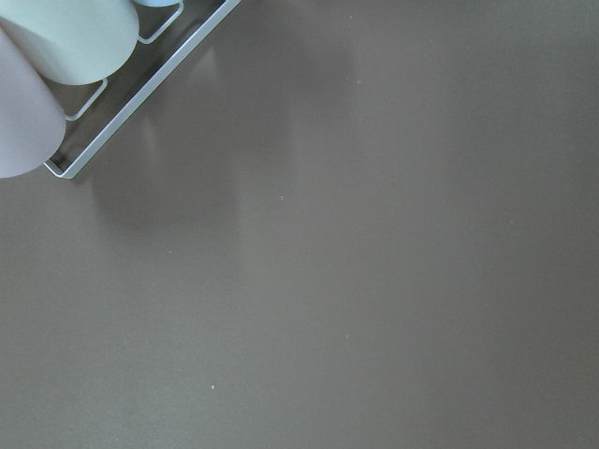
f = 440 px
### Which of pixel <285, 179> and pixel <21, 94> is the camera farther from?
pixel <285, 179>

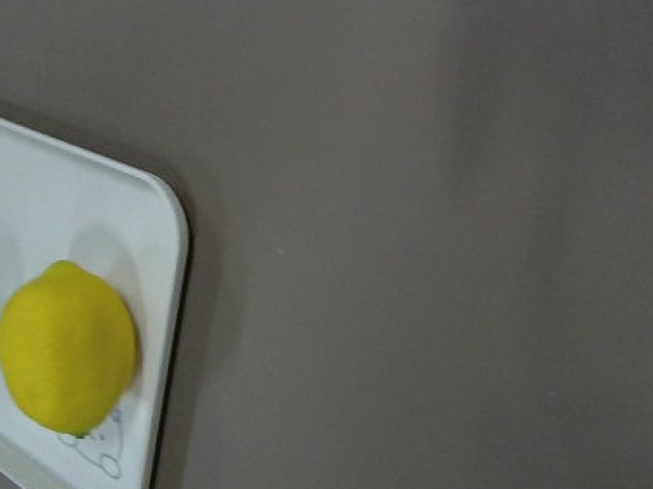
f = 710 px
### Which of pixel <612, 68> and pixel <493, 341> is the camera farther from?
pixel <493, 341>

